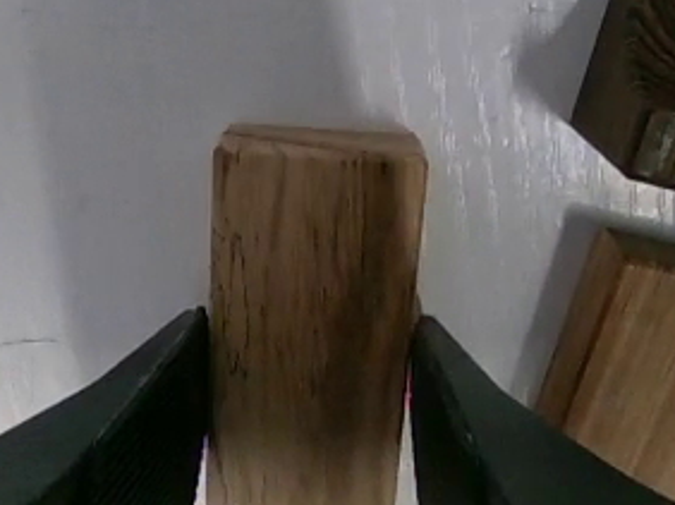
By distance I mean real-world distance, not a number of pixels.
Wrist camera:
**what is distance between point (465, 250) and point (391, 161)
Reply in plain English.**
roughly 0.025 m

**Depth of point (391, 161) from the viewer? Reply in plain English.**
I'd say 0.129 m.

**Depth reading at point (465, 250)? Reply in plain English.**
It's roughly 0.147 m from the lens.

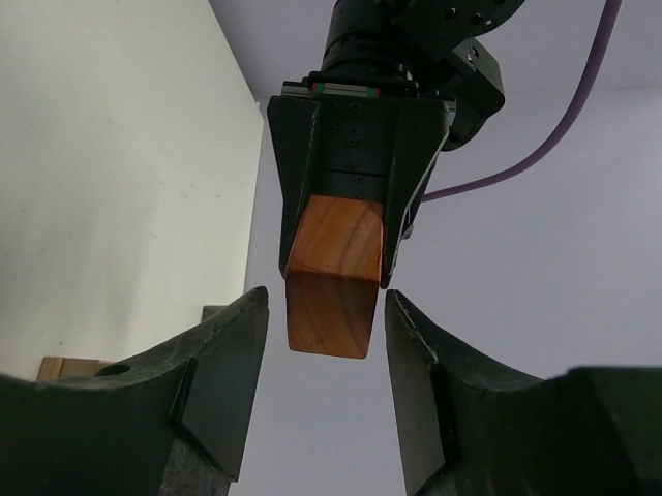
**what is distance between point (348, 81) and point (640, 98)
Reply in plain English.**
roughly 0.865 m

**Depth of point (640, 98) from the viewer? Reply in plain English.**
I'd say 0.783 m.

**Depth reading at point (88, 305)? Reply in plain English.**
It's roughly 0.356 m from the lens.

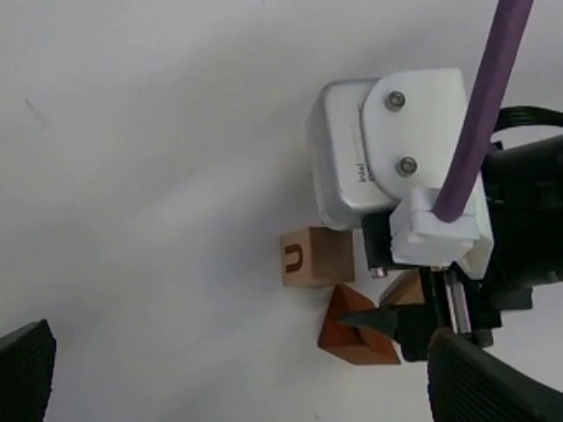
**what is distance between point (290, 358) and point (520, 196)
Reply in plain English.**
roughly 0.167 m

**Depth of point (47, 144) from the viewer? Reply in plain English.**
I'd say 0.313 m.

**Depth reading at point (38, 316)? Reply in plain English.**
It's roughly 0.292 m from the lens.

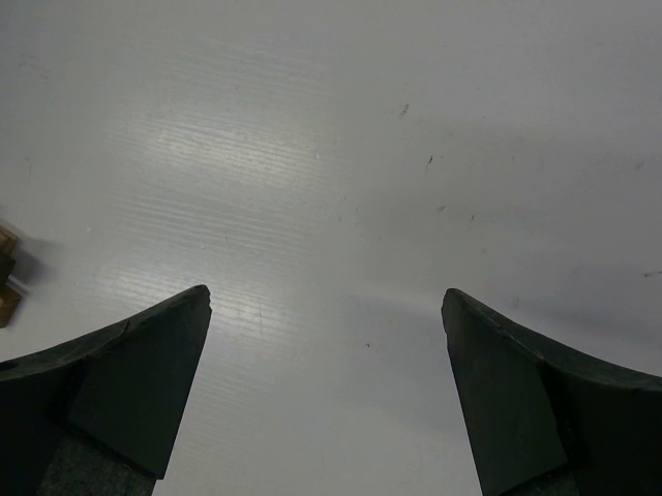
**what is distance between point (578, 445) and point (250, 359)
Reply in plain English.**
roughly 0.240 m

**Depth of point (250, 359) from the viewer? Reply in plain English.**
I'd say 0.278 m.

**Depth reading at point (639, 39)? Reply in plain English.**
It's roughly 0.231 m from the lens.

